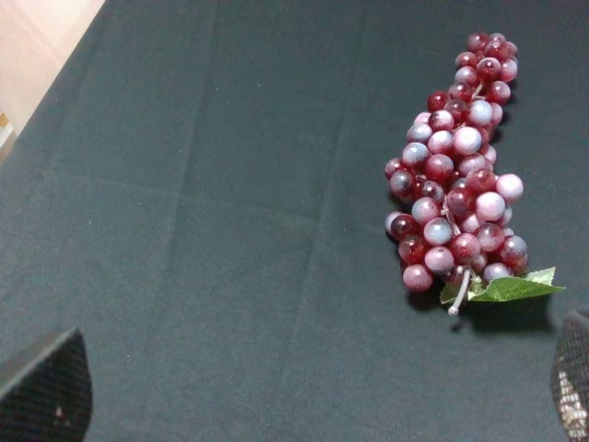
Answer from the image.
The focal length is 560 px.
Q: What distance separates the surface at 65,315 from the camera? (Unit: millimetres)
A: 348
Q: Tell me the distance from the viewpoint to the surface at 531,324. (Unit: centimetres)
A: 37
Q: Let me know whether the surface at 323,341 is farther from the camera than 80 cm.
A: Nope
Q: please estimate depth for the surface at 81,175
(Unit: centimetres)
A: 40
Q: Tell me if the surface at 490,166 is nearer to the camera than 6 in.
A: Nope
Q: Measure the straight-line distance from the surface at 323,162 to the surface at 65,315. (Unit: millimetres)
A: 208
